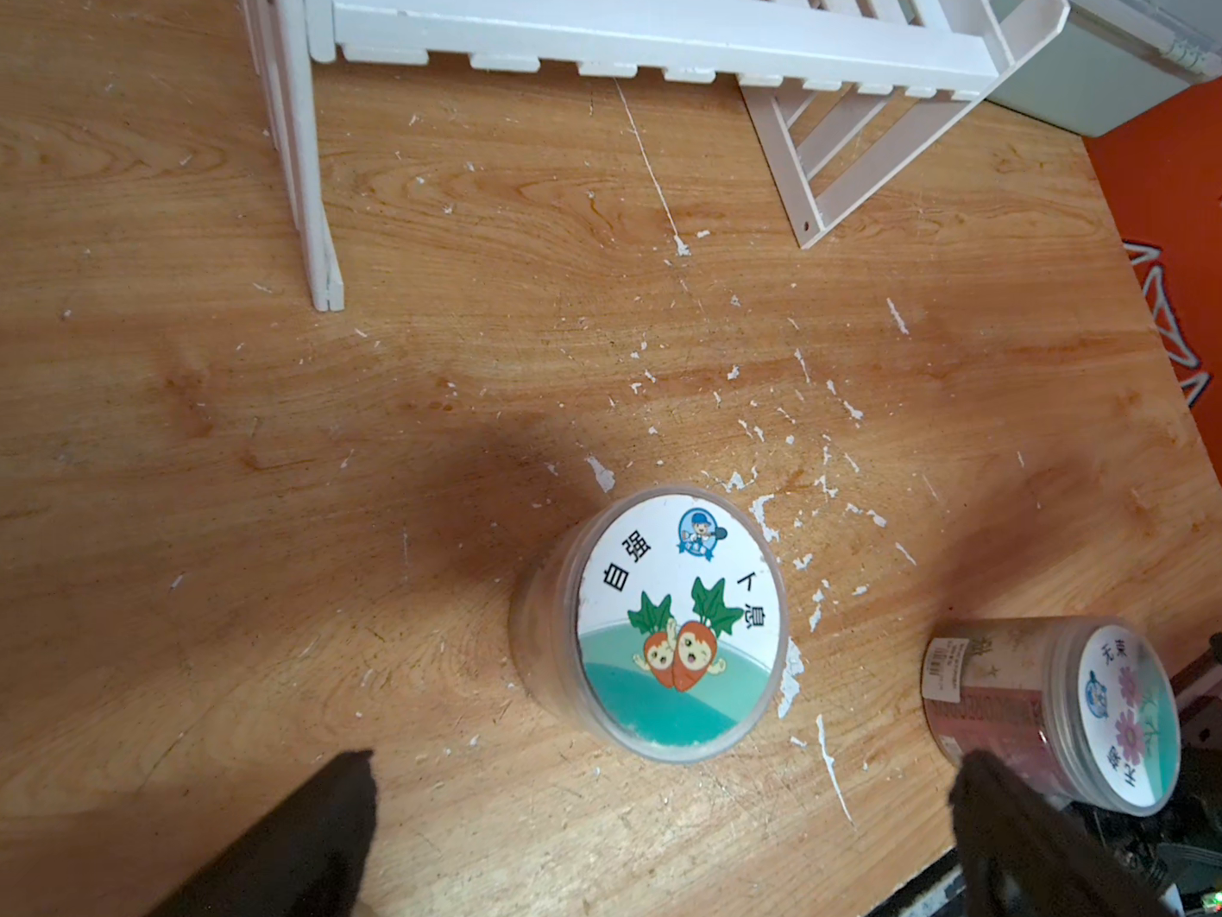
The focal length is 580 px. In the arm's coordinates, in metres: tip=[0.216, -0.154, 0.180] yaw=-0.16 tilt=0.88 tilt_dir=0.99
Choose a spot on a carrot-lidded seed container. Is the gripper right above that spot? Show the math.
Carrot-lidded seed container: pixel (682, 628)
Going straight down, the gripper lands at: (476, 702)
Gap right in the image ~ 0.047 m
Gap up in the image ~ 0.026 m
Image right, in the arm's axes = (cos(yaw), sin(yaw)) = (cos(-0.16), sin(-0.16)) = (0.987, -0.159)
Image up, in the arm's axes = (-sin(yaw), cos(yaw)) = (0.159, 0.987)
Move = gap right * image right + gap up * image up = 0.047 * (0.987, -0.159) + 0.026 * (0.159, 0.987) = (0.051, 0.018) m
New position = tip + move = (0.216, -0.154) + (0.051, 0.018) = (0.267, -0.136) m
Distance to move = sqrt(0.051**2 + 0.018**2) = 0.054 m
Lined up (within 0.02 m)? 0.054 >= 0.02, so no
